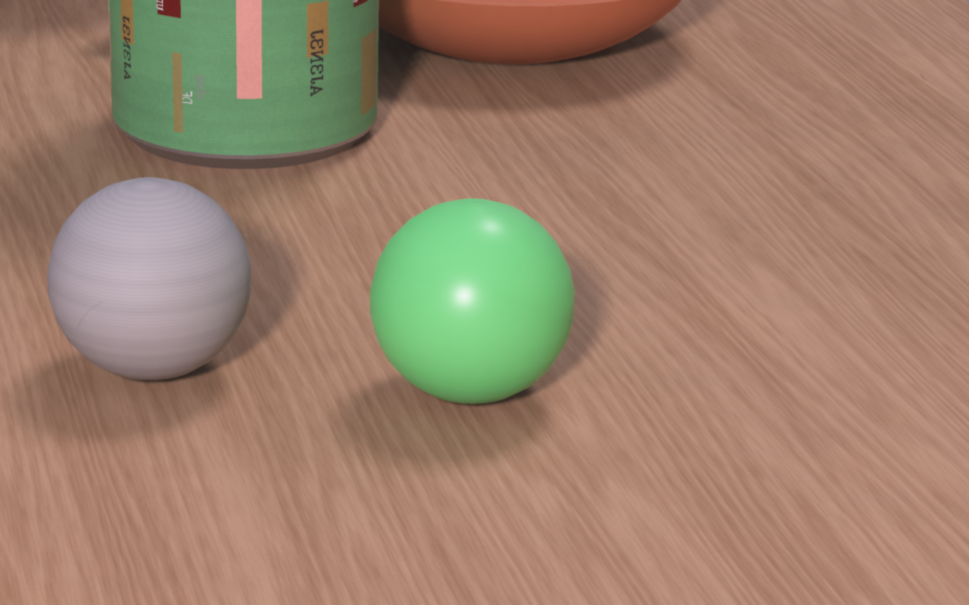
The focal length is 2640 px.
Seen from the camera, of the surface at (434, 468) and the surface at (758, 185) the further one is the surface at (758, 185).
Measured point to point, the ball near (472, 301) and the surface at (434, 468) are 1.3 inches apart.
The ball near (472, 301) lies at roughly 19.4 inches from the camera.
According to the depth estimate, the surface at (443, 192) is 24.6 inches from the camera.
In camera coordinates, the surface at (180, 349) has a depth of 19.9 inches.
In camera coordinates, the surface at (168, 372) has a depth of 20.1 inches.
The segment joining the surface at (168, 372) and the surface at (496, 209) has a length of 2.8 inches.
